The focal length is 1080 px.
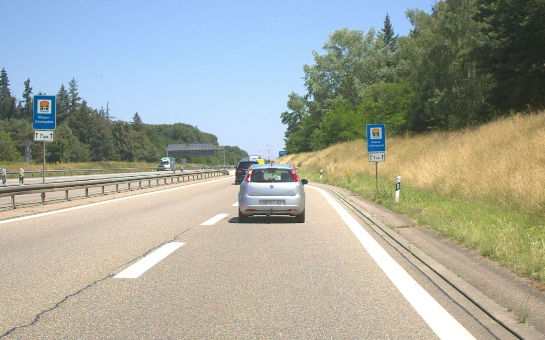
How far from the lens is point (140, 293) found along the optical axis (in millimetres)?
12471

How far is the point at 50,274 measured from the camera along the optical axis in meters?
14.6

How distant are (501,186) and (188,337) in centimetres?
1989

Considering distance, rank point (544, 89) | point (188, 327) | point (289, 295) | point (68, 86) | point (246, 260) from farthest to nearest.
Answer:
point (544, 89) > point (68, 86) > point (246, 260) > point (289, 295) > point (188, 327)

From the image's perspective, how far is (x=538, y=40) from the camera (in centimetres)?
6260

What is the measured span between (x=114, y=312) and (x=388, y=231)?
42.2ft

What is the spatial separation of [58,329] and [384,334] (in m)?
2.97

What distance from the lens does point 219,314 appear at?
35.2 feet

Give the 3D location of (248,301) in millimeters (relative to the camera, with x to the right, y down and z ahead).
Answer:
(-262, 1417, 11630)

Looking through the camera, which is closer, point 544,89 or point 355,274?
point 355,274

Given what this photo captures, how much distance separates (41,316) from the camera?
10717mm

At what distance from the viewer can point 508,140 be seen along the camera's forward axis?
38.9 m

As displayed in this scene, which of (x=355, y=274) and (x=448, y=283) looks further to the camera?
(x=355, y=274)

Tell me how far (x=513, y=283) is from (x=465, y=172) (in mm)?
22974

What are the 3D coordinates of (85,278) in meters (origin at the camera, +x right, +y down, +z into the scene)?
(-2.44, 1.41, 14.09)

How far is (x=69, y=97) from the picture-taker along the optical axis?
3994cm

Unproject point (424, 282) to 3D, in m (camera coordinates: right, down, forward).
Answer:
(1.93, 1.42, 13.64)

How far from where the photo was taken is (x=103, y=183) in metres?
47.4

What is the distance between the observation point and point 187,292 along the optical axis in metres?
12.5

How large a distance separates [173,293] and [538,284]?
14.4ft

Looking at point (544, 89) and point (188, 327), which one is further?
point (544, 89)

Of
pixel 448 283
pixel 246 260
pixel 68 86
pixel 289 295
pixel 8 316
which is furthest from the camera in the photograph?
pixel 68 86

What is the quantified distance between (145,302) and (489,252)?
6722 mm
